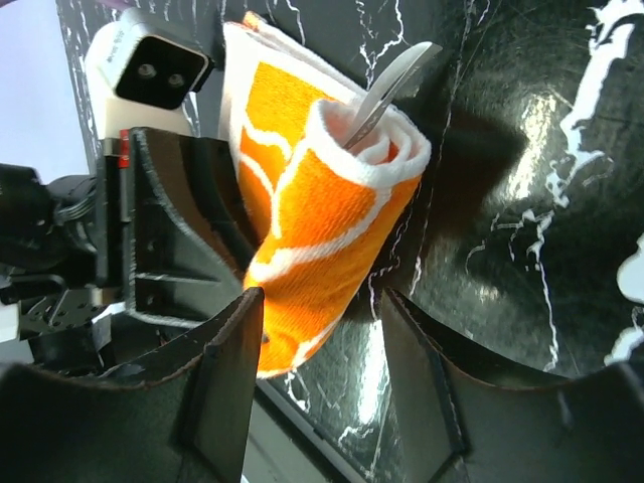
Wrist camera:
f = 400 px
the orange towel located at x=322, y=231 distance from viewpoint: 13.0 cm
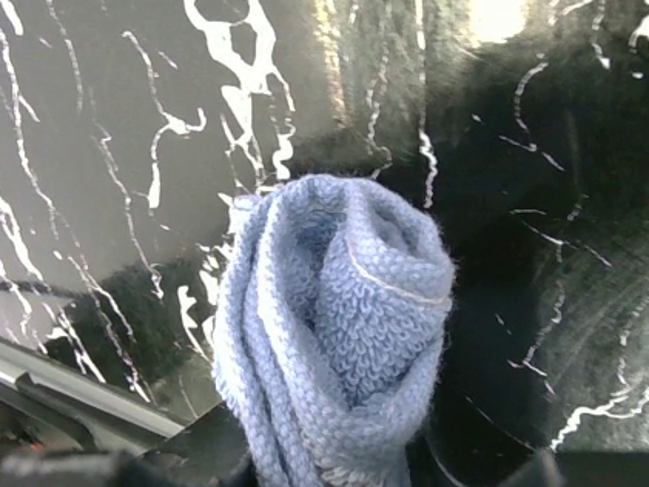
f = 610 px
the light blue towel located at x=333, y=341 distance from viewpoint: 9.0 cm
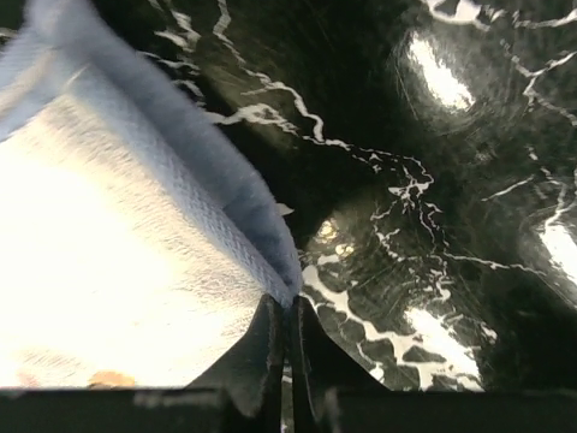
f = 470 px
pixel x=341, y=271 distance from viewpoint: 16.8 cm
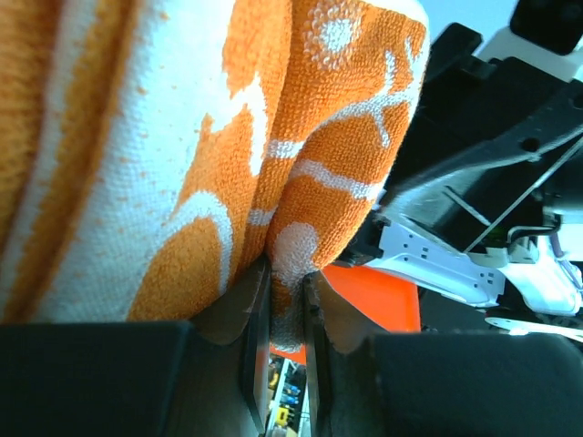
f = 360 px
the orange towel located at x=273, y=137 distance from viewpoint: 11.5 cm
